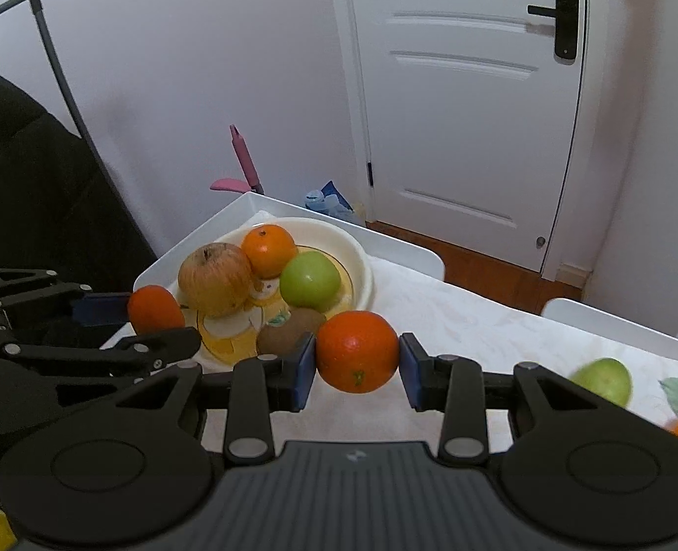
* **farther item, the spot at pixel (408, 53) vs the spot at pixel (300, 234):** the spot at pixel (408, 53)
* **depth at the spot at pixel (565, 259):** 117.1cm
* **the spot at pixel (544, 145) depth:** 95.1cm
